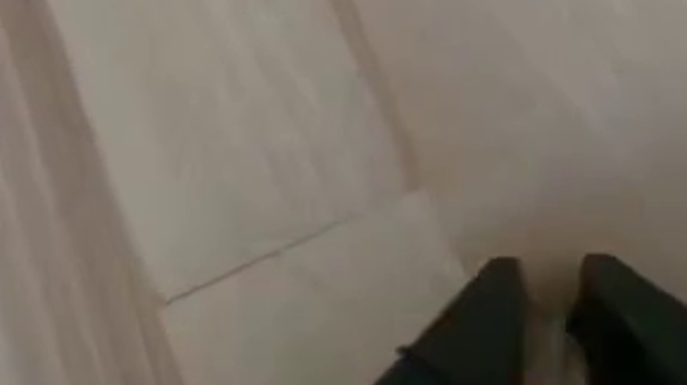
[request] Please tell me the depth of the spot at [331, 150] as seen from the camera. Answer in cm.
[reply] The camera sees the spot at [331, 150] at a depth of 10.7 cm.
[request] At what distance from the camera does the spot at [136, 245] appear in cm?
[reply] Seen from the camera, the spot at [136, 245] lies at a depth of 11.6 cm.
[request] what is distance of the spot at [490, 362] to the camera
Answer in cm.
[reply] The range from the camera to the spot at [490, 362] is 7.2 cm.
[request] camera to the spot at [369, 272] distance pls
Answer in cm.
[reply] By my estimate, the spot at [369, 272] is 10.6 cm from the camera.
